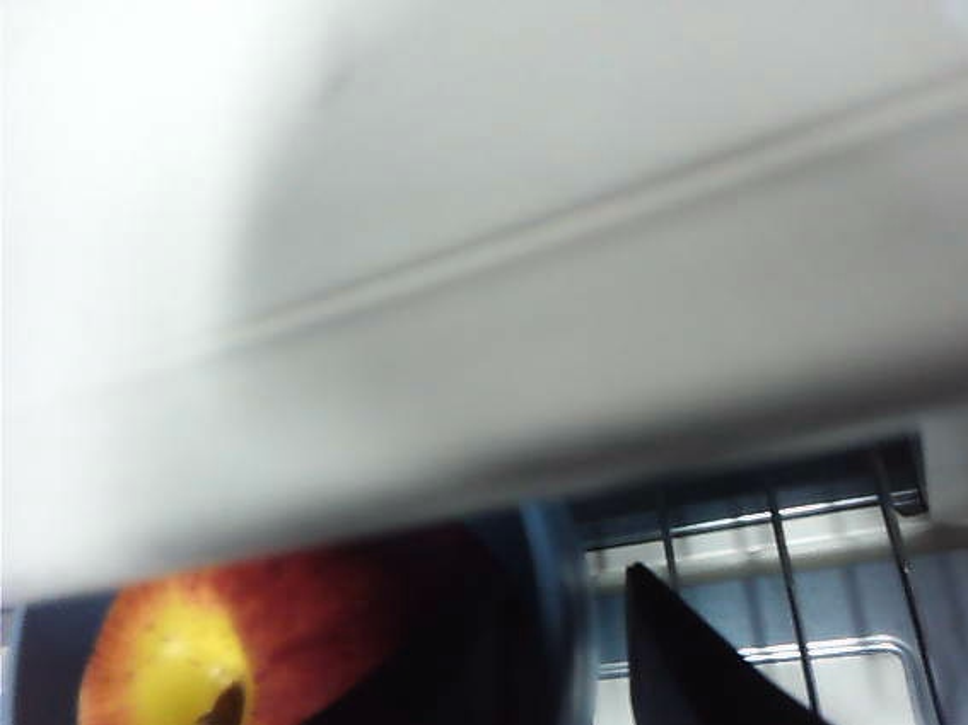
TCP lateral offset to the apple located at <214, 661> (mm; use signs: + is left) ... 54
